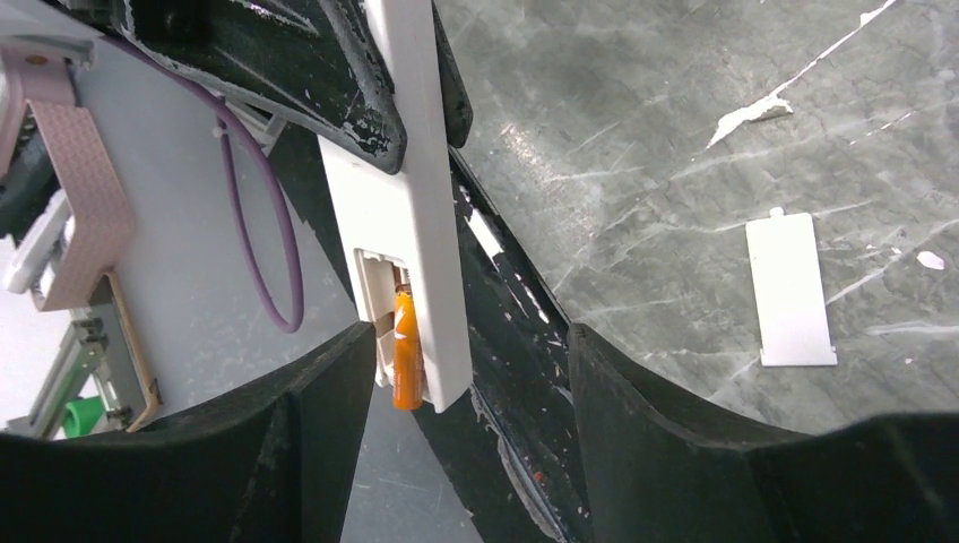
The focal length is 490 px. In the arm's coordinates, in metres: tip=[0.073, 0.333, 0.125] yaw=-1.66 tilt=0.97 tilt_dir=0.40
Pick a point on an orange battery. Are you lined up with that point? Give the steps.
Orange battery: pixel (407, 359)
Where the gripper would land if lowered straight down: (607, 296)
Offset right in the image ~ -0.024 m
Offset up in the image ~ -0.012 m
Image right, in the arm's axes = (cos(yaw), sin(yaw)) = (cos(-1.66), sin(-1.66)) = (-0.089, -0.996)
Image up, in the arm's axes = (-sin(yaw), cos(yaw)) = (0.996, -0.089)
Move = offset right * image right + offset up * image up = -0.024 * (-0.089, -0.996) + (-0.012) * (0.996, -0.089) = (-0.010, 0.025) m
Goal = tip + move = (0.073, 0.333) + (-0.010, 0.025) = (0.063, 0.358) m
Distance to move = sqrt((-0.010)**2 + 0.025**2) = 0.027 m
Lined up (within 0.02 m)? 0.027 >= 0.02, so no
